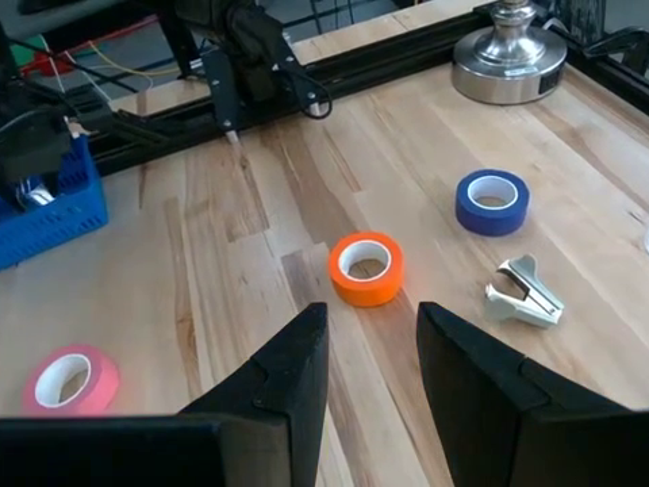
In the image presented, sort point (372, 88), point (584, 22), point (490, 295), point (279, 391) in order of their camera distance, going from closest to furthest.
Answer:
point (279, 391) < point (490, 295) < point (372, 88) < point (584, 22)

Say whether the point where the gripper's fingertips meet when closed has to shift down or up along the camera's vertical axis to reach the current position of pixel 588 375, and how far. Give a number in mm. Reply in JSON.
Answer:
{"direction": "down", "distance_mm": 72}

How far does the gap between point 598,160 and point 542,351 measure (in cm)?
22.3

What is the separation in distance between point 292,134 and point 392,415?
35.6 cm

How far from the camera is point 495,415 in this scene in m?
0.064

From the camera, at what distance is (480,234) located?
1.269 feet

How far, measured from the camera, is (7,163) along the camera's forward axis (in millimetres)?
369

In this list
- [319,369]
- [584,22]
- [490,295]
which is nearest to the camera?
[319,369]

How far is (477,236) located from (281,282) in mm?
180

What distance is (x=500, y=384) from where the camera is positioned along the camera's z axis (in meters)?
0.064

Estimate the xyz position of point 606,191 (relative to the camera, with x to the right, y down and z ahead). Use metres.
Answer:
(0.260, -0.048, 0.392)

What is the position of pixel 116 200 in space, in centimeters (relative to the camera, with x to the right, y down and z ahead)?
(-24.0, -4.9, 51.2)

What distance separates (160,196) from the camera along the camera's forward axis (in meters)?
0.503

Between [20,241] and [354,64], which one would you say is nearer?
[20,241]

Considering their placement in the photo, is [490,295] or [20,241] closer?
[490,295]

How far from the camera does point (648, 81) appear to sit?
0.458 meters

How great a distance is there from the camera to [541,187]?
1.347 feet

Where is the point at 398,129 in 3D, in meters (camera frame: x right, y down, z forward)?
(0.086, -0.133, 0.506)

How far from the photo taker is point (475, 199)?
0.400 meters

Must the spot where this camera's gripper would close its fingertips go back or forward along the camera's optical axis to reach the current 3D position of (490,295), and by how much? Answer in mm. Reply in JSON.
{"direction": "forward", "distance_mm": 211}

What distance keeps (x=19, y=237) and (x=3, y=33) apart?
0.630 feet

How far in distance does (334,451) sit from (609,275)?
252 millimetres

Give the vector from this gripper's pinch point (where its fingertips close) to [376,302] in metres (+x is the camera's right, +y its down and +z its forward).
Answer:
(0.029, 0.029, 0.244)

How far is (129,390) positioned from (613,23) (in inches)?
108.22

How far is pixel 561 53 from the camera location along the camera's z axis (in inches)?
19.17

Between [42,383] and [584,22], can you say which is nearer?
[42,383]

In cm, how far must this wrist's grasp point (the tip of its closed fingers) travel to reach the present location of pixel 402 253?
25.7
